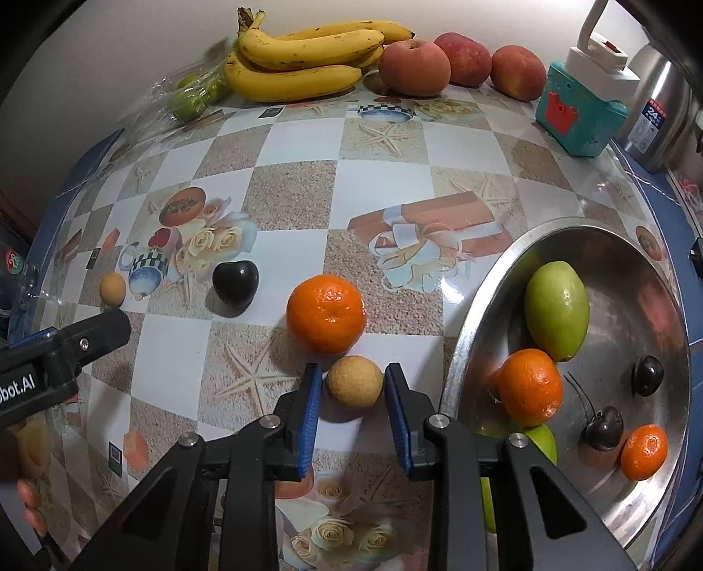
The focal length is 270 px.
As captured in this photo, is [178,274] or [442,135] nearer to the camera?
[178,274]

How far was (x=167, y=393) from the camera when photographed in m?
0.14

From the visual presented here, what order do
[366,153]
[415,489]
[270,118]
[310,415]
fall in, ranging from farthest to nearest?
[270,118] → [366,153] → [415,489] → [310,415]

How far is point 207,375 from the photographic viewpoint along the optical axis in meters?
0.14

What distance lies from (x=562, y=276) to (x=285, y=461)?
0.14 meters

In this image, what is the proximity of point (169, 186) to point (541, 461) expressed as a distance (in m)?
0.31

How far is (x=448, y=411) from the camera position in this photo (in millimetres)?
92

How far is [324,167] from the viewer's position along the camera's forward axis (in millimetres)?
178

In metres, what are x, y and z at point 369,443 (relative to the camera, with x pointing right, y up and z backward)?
(0.010, -0.070, -0.120)

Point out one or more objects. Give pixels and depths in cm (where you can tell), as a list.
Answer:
- small tan longan (354, 382): 10.8 cm
- teal toy box (578, 117)
- green fruit (556, 316): 10.0 cm
- dark cherry (235, 282): 13.4 cm
- mandarin (326, 313): 11.2 cm
- steel bowl (483, 299): 10.6 cm

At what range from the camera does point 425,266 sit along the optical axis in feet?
0.48

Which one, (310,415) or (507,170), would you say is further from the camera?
(507,170)

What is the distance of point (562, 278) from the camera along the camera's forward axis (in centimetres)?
10.4

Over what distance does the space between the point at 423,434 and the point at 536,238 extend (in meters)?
0.11

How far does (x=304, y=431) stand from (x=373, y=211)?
13.2 centimetres

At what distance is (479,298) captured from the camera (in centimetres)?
10.6

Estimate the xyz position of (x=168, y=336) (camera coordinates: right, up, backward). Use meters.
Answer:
(-0.121, -0.023, -0.149)

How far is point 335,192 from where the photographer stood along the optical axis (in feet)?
0.55
